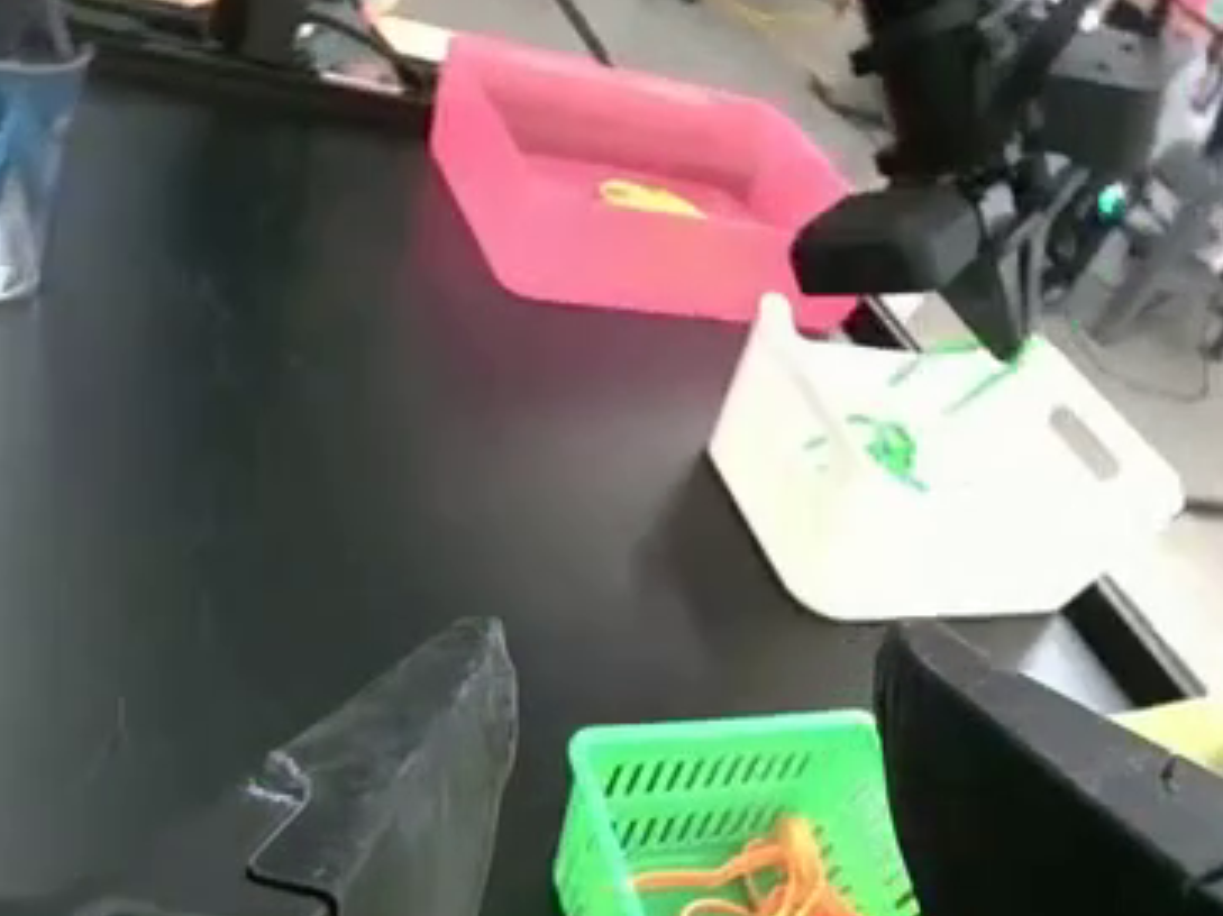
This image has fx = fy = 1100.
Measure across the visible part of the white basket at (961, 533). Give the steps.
Physical size ≈ 21.2 cm
Opposite edges: (712, 440), (1170, 521)
Size in pixels = √((1170 - 712)² + (521 - 440)²) = 465 px
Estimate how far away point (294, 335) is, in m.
0.49
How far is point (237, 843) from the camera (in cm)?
6.3
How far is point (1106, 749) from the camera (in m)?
0.08
